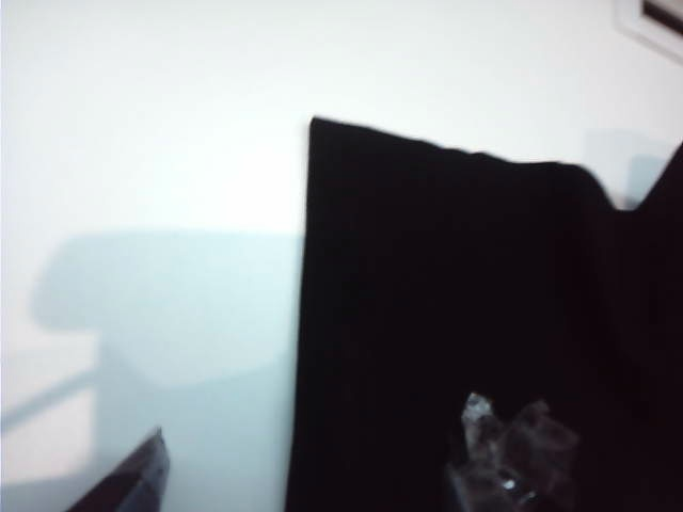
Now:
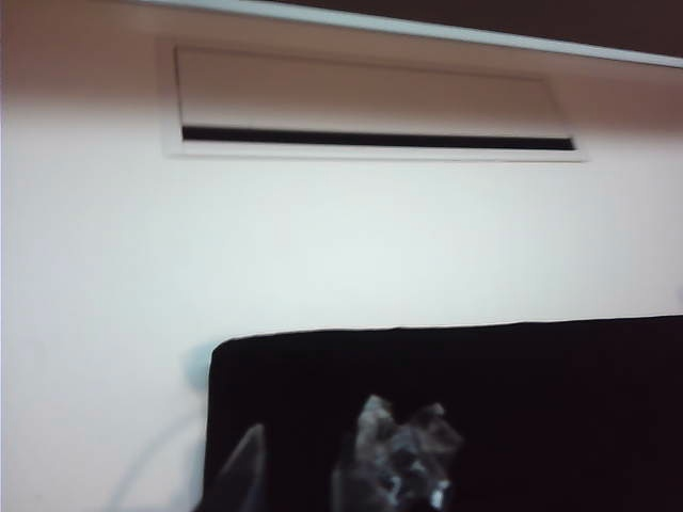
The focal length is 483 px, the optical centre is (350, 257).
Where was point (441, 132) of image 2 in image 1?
out of view
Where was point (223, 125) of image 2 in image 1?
out of view
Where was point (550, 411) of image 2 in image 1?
out of view
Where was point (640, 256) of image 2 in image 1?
out of view
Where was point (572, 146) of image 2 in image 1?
out of view
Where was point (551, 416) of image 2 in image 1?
out of view
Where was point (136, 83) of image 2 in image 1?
out of view
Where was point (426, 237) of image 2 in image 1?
out of view
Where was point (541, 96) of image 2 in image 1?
out of view
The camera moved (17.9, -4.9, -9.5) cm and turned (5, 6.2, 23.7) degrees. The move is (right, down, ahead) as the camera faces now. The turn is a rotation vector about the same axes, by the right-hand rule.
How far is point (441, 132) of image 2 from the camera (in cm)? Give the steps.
Same point in image 1: out of view, so can't triangulate
Estimated depth ≈ 42.9 cm
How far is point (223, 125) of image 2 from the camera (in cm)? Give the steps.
Same point in image 1: out of view, so can't triangulate
Estimated depth ≈ 35.8 cm
